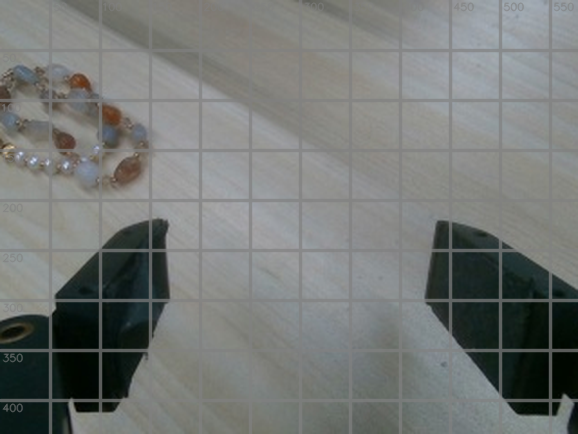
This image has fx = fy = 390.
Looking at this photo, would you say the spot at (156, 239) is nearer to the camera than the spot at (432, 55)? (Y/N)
Y.
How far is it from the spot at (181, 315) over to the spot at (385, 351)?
2.5 inches.
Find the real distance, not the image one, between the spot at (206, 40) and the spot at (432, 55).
4.0 inches.
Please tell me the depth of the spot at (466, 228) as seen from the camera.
3.6 inches.
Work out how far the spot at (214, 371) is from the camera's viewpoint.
4.5 inches.
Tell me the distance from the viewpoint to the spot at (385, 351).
4.6 inches.
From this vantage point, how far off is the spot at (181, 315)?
4.8 inches.
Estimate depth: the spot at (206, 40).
7.1 inches.
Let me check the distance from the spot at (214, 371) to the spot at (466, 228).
3.1 inches.
